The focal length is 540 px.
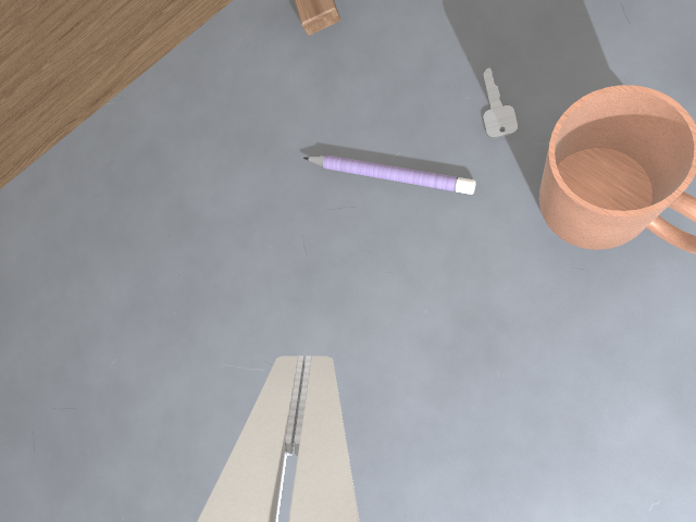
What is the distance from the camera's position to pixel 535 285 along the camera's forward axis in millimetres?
356

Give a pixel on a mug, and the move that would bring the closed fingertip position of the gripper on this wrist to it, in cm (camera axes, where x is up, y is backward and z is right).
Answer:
(620, 169), offset (8.8, -19.3, 18.8)

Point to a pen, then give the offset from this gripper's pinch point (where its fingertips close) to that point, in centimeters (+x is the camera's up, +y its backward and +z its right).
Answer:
(396, 173), offset (9.1, -22.7, 4.7)

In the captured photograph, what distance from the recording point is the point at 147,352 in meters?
0.43

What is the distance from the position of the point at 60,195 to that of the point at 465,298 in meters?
0.36

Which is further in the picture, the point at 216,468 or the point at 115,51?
the point at 115,51

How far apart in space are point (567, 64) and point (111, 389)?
1.367ft

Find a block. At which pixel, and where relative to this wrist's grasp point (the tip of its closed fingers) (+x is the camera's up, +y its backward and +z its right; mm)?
(317, 14), offset (219, -260, -12)

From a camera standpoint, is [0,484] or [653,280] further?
[0,484]

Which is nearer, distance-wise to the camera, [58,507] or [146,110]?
[58,507]

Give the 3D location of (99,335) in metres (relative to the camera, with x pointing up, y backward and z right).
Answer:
(-0.060, -0.440, -0.202)

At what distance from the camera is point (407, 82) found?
0.41 m

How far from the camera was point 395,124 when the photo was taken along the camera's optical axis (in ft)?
1.32

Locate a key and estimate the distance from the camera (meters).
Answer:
(497,112), 0.380 meters

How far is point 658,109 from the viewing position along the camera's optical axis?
285mm

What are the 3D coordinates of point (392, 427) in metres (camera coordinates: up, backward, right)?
(-0.112, -0.364, 0.030)

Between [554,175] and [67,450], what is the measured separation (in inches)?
16.10

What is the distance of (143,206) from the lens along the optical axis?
0.45 m

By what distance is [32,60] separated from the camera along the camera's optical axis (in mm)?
1789

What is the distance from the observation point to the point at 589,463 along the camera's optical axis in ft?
1.08

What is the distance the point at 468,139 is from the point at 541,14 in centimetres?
10.4
